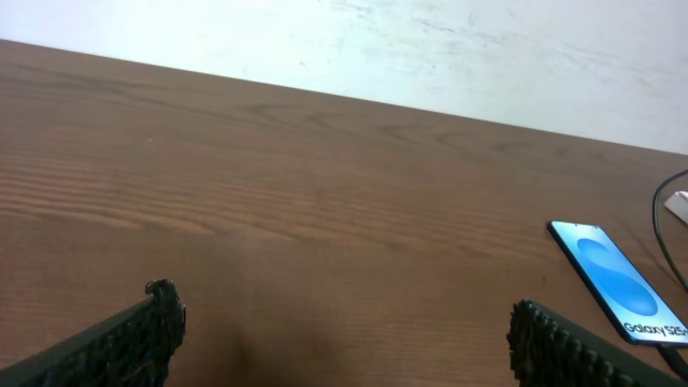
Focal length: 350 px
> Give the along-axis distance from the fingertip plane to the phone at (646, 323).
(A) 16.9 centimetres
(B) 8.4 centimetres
A
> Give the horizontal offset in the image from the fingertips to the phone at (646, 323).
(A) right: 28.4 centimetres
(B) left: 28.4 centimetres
A
